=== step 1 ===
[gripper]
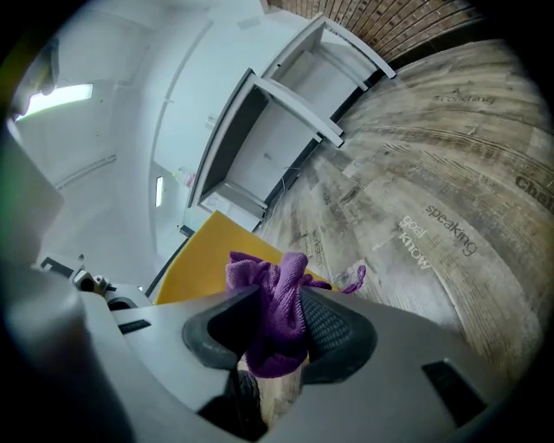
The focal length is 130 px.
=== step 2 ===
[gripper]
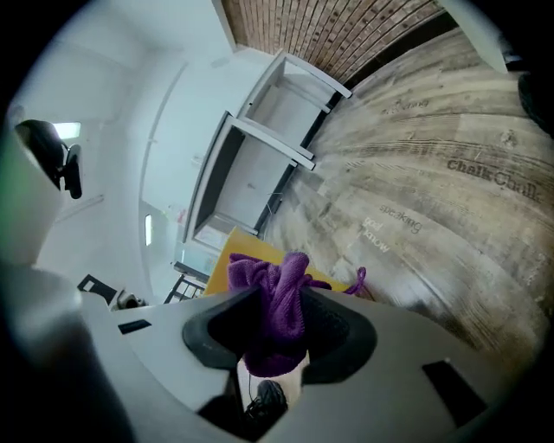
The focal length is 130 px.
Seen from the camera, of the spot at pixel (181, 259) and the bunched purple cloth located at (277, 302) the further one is the spot at pixel (181, 259).
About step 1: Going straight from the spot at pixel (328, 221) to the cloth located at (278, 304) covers 39.7 cm.
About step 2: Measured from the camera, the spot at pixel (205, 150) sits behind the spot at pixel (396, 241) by 117.8 cm.
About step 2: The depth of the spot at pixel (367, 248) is 28.0 cm.
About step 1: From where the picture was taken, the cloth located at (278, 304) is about 9.6 cm away.
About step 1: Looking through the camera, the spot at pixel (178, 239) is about 317.6 cm away.
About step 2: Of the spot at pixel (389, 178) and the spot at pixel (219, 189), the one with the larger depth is the spot at pixel (219, 189).
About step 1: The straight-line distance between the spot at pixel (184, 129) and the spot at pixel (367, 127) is 202.9 cm.
